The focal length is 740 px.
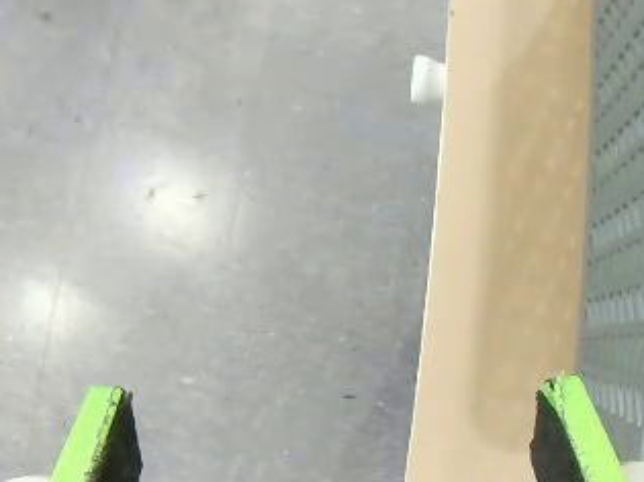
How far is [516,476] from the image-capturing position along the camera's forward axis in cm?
33.4

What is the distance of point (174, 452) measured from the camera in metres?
1.198

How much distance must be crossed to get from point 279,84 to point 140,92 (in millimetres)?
253

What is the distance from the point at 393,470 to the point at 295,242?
0.410m

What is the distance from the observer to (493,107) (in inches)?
13.96

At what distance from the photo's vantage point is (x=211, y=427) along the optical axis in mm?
1199

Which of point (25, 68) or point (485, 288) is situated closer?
point (485, 288)

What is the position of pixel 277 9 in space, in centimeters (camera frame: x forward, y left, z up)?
(128.8, 8.1, 41.5)

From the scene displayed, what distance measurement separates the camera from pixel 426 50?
1.255 meters

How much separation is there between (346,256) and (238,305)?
196 mm

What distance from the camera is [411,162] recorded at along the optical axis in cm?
123.2

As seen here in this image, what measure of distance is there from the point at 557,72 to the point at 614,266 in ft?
0.389

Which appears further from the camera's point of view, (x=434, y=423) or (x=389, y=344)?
(x=389, y=344)

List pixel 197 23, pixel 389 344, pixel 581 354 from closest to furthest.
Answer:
1. pixel 581 354
2. pixel 389 344
3. pixel 197 23

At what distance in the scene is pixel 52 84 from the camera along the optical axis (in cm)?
130.3

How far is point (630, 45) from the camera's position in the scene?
0.893 ft

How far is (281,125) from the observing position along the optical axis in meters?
1.257

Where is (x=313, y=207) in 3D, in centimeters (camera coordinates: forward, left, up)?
(123.5, 1.4, 5.6)

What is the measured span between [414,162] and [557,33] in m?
0.876

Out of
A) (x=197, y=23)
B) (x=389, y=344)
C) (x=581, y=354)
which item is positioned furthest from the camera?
(x=197, y=23)

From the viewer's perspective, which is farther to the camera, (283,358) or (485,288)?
(283,358)

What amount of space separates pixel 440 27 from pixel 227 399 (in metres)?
0.733

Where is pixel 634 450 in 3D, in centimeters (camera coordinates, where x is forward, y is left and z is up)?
(22.2, -10.1, -7.0)
